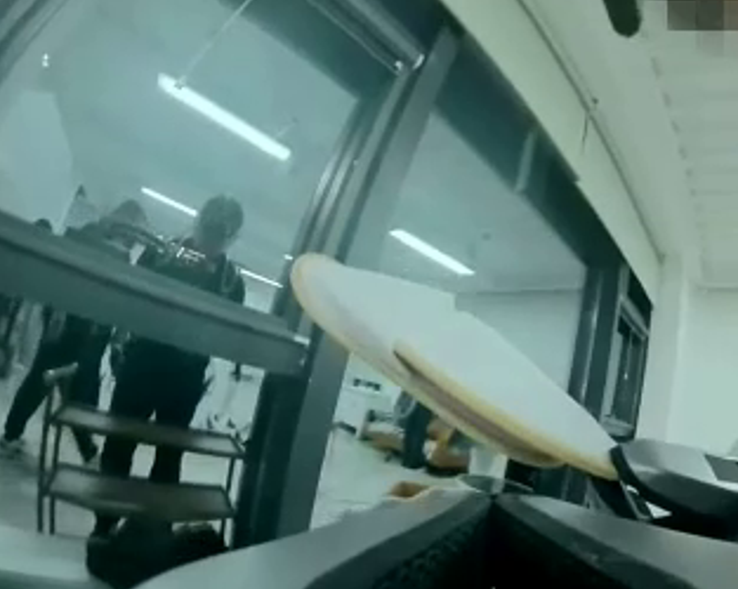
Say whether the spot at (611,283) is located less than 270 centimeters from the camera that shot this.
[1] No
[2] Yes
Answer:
[2] Yes
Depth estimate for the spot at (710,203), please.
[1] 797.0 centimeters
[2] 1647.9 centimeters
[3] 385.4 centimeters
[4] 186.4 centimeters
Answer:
[4] 186.4 centimeters
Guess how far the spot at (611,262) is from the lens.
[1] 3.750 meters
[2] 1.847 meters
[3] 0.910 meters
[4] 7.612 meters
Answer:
[2] 1.847 meters
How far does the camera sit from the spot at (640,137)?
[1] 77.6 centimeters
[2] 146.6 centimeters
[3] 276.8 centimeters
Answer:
[2] 146.6 centimeters
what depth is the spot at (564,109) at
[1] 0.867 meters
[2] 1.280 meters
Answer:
[2] 1.280 meters
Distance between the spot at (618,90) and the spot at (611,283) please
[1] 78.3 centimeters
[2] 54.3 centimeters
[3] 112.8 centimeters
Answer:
[3] 112.8 centimeters
